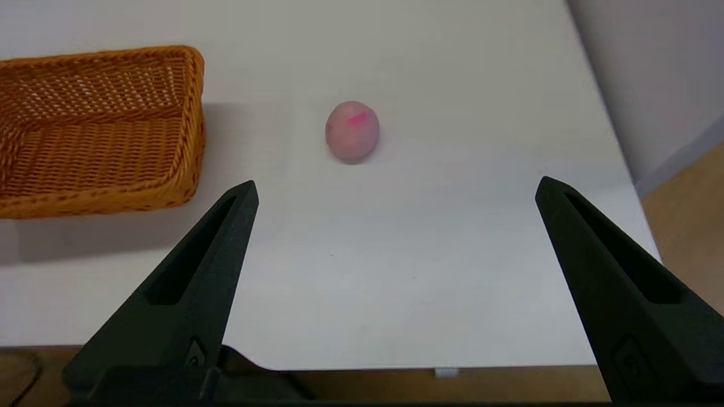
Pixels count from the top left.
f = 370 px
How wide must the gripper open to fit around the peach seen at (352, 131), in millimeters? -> around 74mm
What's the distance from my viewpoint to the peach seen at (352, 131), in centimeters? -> around 43.8cm
